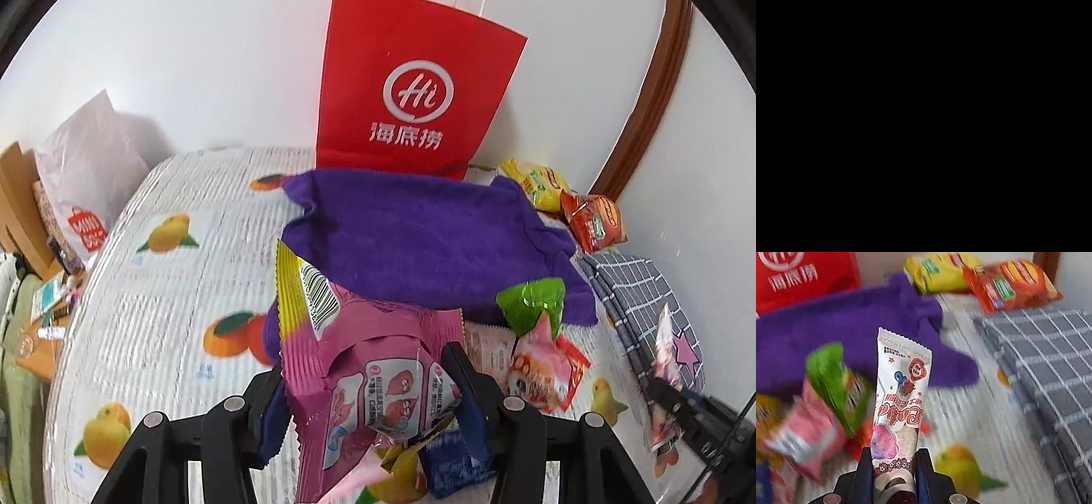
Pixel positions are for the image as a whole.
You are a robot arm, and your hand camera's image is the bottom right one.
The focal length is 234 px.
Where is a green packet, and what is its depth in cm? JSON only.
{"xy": [838, 384], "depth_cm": 21.9}
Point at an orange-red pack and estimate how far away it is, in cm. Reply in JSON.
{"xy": [1012, 283], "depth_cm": 33.7}
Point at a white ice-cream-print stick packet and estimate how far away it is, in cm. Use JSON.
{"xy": [898, 426], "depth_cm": 11.3}
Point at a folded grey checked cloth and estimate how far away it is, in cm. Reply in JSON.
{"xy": [1080, 373], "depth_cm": 22.7}
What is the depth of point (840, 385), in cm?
22.0
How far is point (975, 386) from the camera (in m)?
0.267
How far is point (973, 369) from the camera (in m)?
0.276
